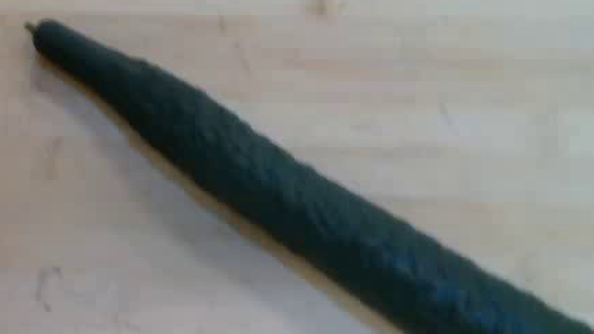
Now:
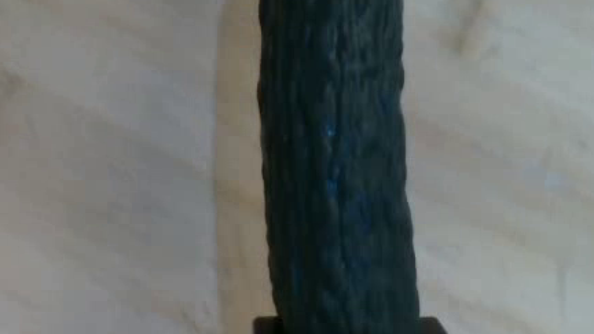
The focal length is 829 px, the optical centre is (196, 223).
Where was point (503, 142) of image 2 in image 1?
[373, 51]
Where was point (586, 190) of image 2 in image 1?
[436, 57]
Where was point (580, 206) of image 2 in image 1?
[437, 68]
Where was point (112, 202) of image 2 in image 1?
[146, 186]
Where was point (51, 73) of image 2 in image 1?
[78, 128]
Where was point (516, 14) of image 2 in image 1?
out of view
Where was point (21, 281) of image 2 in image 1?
[108, 255]
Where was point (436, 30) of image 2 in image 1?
[304, 8]
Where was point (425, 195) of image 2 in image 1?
[339, 101]
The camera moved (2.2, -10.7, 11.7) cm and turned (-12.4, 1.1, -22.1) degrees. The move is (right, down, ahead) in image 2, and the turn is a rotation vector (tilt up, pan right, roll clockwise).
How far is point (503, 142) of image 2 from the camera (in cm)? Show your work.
Same point in image 1: (373, 51)
Lens distortion: small
Corrected for the turn = (373, 51) rotated by (12.4, -1.1, 22.1) degrees = (457, -58)
Shift in y = -58 - 142 = -200 px
Pixels from centre = -58 - 223 = -281 px
Depth = (focal length * move down - pixels from centre * move ahead) / shift = (829 * (-10.7) - (-281) * 11.7) / (-200) = (-8870.3 - (-3287.7)) / (-200) = -5582.6 / (-200) = 27.9 cm
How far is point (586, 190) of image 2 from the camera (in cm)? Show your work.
Same point in image 1: (436, 57)
Lens distortion: small
Corrected for the turn = (436, 57) rotated by (12.4, -1.1, 22.1) degrees = (514, -26)
Shift in y = -26 - 190 = -216 px
Pixels from centre = -26 - 223 = -249 px
Depth = (focal length * move down - pixels from centre * move ahead) / shift = (829 * (-10.7) - (-249) * 11.7) / (-216) = (-8870.3 - (-2913.3)) / (-216) = -5957 / (-216) = 27.6 cm
